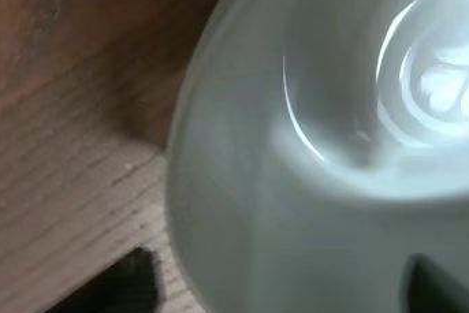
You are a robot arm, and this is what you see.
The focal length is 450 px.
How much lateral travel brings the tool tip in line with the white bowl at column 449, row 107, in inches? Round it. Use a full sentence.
The left/right displacement of the white bowl at column 449, row 107 relative to the tool tip is 2 in right.

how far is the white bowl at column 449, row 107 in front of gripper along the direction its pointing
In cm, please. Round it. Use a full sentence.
Projected onto the approach axis, the distance from the fingertips to the white bowl at column 449, row 107 comes to 4 cm.

